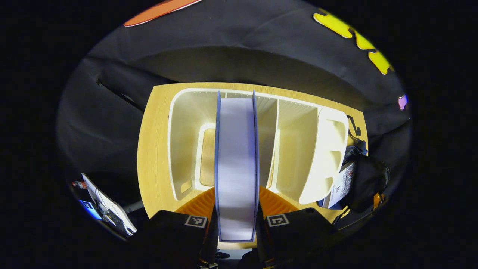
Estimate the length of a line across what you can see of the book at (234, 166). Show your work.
Actual size ~ 4.0 cm
Edges: (214, 167), (258, 166)
Size in the image = sqrt((258 - 214)**2 + (167 - 166)**2) = 44 px
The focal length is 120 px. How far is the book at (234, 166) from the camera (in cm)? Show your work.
Distance = focal length * actual size / size in the image = 120 * 4.0 / 44 = 10.9 cm
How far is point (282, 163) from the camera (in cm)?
29.3
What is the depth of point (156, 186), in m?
0.278
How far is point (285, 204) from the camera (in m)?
0.086
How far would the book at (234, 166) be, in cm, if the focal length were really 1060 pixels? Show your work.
Distance = focal length * actual size / size in the image = 1060 * 4.0 / 44 = 96.4 cm
